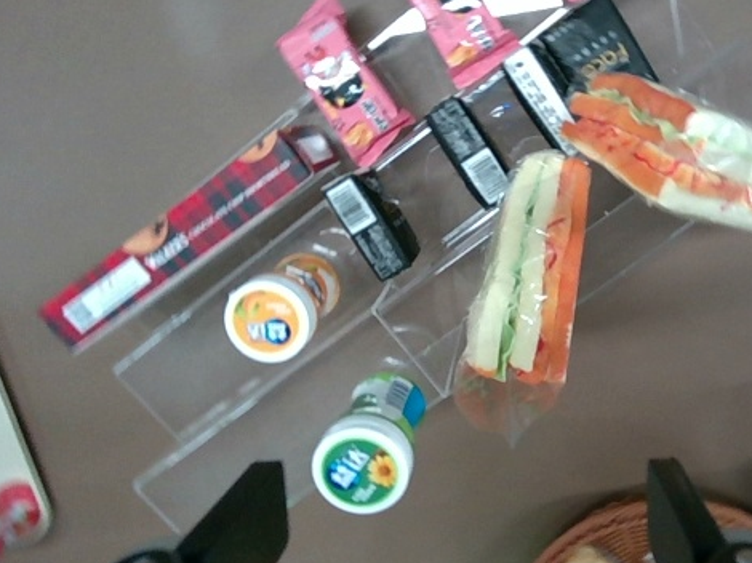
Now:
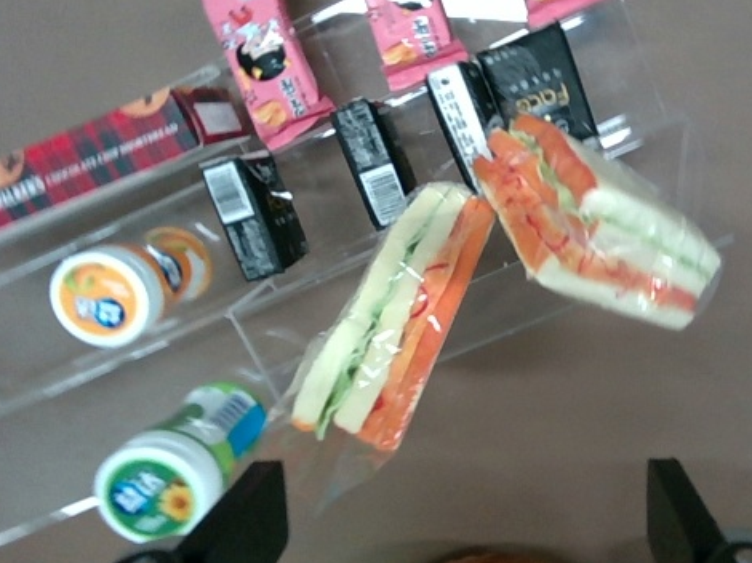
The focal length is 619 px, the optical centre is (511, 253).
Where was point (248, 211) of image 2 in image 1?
[371, 219]
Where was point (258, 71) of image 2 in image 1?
[341, 99]
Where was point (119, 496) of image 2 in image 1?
[334, 475]
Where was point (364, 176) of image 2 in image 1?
[465, 164]
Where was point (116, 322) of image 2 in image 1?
[283, 338]
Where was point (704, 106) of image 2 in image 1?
[741, 37]
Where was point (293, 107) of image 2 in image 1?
[377, 125]
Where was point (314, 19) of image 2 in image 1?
[370, 46]
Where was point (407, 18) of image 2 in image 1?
[461, 21]
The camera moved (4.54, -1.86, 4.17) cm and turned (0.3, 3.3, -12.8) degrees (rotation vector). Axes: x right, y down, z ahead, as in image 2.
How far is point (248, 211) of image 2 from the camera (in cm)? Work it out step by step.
Same point in image 1: (371, 219)
Lens distortion: small
Corrected for the turn = (371, 219) rotated by (-0.3, -3.3, 12.8) degrees = (344, 187)
Shift in x = 344 − 248 = 96 px
Pixels from centre = 344 − 511 = -167 px
Depth = (focal length × move right − pixels from centre × move ahead) / shift = (619 × 4.54 − (-167) × 4.17) / 96 = (2810.26 − (-696.39)) / 96 = 3506.65 / 96 = 36.5 cm
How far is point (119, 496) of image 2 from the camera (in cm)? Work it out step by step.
Same point in image 1: (334, 475)
Lens distortion: small
Corrected for the turn = (334, 475) rotated by (-0.3, -3.3, 12.8) degrees = (248, 433)
Shift in x = 248 − 119 = 129 px
Pixels from centre = 248 − 511 = -263 px
Depth = (focal length × move right − pixels from centre × move ahead) / shift = (619 × 4.54 − (-263) × 4.17) / 129 = (2810.26 − (-1096.71)) / 129 = 3906.97 / 129 = 30.3 cm
